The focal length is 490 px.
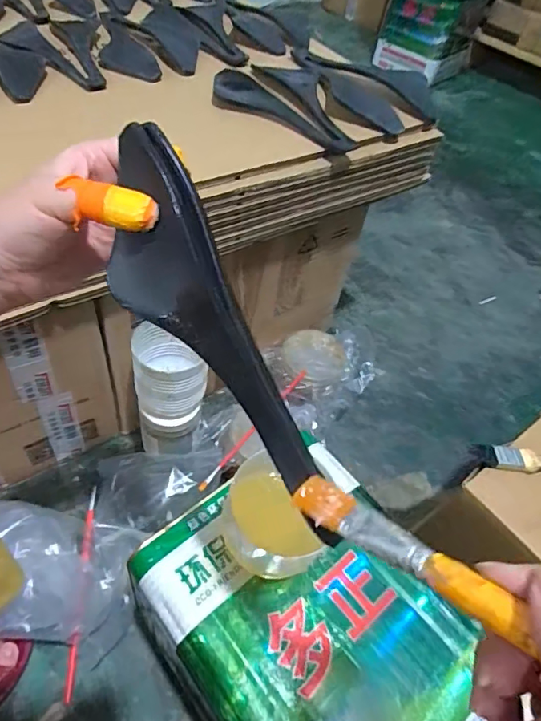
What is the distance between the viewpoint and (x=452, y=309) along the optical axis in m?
1.069

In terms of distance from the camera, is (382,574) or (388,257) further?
(388,257)

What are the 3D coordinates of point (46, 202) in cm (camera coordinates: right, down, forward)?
(-12.2, -8.6, 25.0)

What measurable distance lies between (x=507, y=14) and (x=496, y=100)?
26.0 cm

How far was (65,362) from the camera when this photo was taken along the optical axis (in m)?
0.572

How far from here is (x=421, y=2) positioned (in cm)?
151.6

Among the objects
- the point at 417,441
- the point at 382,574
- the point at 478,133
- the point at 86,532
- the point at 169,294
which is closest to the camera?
the point at 169,294

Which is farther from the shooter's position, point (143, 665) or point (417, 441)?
point (417, 441)

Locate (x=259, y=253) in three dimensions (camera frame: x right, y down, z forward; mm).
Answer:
(-18, -145, 648)

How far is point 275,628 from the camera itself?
428 mm

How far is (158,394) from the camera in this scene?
0.585 metres

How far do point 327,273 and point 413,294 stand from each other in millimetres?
375

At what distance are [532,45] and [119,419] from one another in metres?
1.740

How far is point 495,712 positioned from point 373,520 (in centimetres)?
7.5

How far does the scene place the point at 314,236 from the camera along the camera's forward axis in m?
0.684

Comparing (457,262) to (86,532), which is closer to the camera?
(86,532)

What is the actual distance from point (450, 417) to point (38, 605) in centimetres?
68.0

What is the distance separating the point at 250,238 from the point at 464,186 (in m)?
0.996

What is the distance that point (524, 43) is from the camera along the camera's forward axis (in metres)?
1.624

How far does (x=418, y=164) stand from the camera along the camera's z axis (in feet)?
2.169

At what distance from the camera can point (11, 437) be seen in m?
0.620

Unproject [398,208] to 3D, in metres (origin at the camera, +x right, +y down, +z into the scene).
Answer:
(0.319, -0.393, 1.290)

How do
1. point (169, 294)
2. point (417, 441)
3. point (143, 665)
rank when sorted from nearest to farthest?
point (169, 294)
point (143, 665)
point (417, 441)
